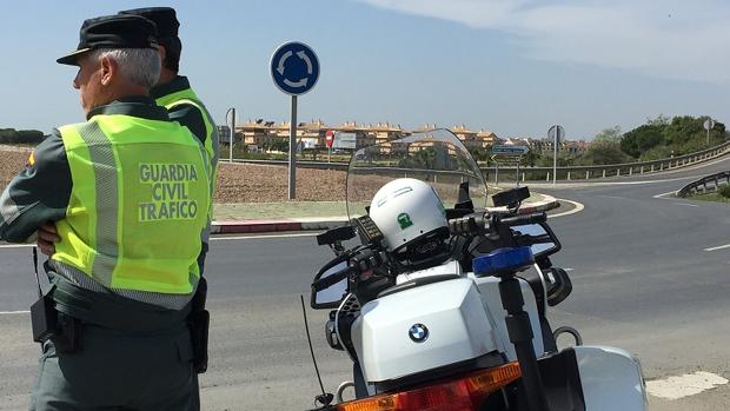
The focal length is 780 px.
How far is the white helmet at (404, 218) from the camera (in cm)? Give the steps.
Endpoints: (408, 178), (408, 258)
Real size ~ 29.4 cm
Apparent size = 258 - 178 = 80 px
Distance = focal length * real size / apparent size = 780 * 29.4 / 80 = 286.6 cm
